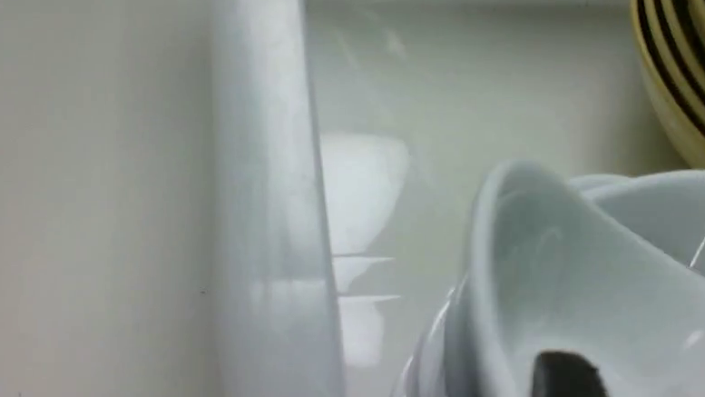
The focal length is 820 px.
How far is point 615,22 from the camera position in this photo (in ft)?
1.395

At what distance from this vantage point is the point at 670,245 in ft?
0.625

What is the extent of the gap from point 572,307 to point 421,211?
0.183 meters

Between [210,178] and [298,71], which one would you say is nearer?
[298,71]

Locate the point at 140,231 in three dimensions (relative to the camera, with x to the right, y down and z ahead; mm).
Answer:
(-89, 14, 352)

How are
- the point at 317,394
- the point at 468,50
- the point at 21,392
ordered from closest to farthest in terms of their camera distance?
the point at 317,394
the point at 21,392
the point at 468,50

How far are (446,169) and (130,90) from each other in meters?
0.151

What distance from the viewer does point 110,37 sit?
1.317 feet

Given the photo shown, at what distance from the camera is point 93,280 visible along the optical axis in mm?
340

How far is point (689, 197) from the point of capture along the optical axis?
19.2cm

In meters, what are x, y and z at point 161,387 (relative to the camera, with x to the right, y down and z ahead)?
(-0.072, 0.072, 0.320)

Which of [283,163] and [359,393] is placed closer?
[283,163]

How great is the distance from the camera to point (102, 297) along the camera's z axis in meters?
0.336

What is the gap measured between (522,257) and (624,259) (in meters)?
0.025

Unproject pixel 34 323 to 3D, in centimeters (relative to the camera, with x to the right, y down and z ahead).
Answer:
(-12.3, 4.9, 33.0)

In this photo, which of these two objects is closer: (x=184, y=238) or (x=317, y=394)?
(x=317, y=394)

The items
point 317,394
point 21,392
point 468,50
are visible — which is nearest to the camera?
point 317,394

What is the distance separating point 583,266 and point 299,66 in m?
0.094

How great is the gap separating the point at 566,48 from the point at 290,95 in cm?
23.8

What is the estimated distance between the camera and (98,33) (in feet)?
1.321

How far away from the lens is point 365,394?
1.047 feet

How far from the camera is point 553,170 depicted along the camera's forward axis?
0.375m

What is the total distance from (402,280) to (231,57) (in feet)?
0.486
